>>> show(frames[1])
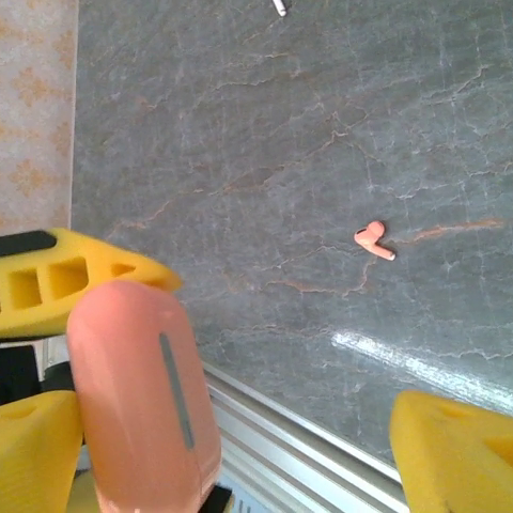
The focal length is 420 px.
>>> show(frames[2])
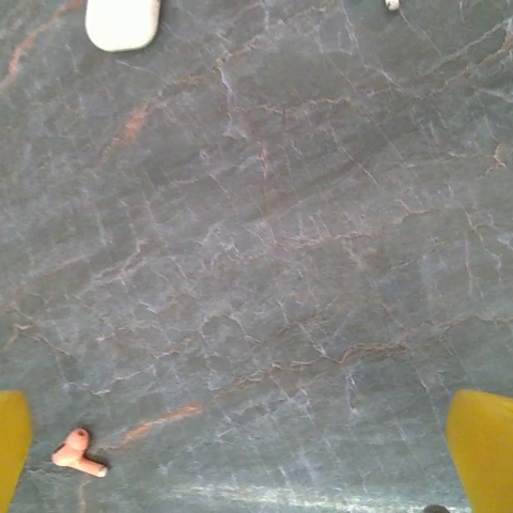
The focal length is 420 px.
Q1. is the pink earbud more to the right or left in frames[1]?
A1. right

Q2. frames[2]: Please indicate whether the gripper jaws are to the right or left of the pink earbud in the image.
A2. right

